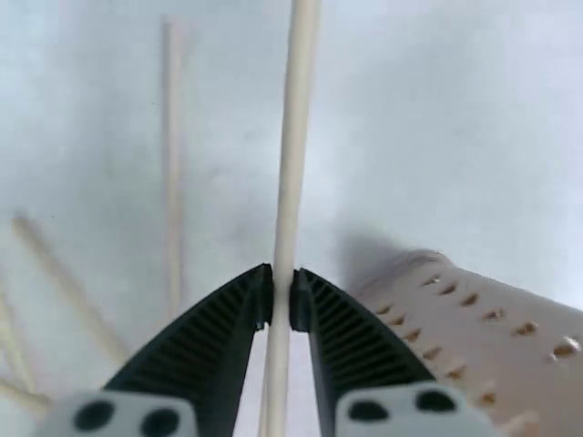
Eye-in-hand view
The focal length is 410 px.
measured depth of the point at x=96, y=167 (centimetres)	19.2
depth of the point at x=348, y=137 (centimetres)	21.0
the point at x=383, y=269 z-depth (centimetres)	22.3
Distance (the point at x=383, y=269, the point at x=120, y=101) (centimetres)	15.6
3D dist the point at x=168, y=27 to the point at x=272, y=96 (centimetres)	5.6
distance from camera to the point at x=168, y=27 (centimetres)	19.0
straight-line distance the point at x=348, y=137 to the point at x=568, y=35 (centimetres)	13.6
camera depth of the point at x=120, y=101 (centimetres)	19.1
